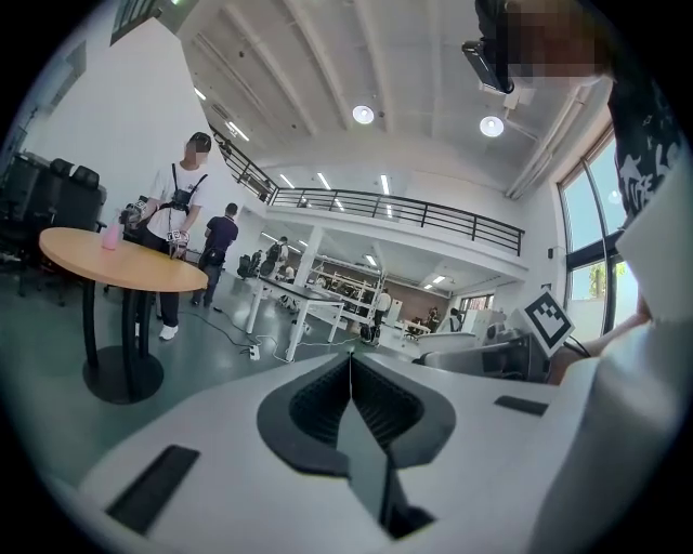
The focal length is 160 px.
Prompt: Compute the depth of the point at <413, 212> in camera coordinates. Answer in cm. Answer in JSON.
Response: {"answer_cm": 367.0}

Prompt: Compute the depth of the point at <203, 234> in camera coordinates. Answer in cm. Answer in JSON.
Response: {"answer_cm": 230.4}

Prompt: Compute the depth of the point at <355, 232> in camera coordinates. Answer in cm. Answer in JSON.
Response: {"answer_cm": 372.5}

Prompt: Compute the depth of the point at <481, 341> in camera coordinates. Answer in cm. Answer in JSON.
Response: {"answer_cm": 305.3}

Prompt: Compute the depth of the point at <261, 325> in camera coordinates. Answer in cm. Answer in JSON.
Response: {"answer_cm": 219.6}

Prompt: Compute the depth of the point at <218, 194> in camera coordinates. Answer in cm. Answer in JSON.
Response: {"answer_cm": 232.6}

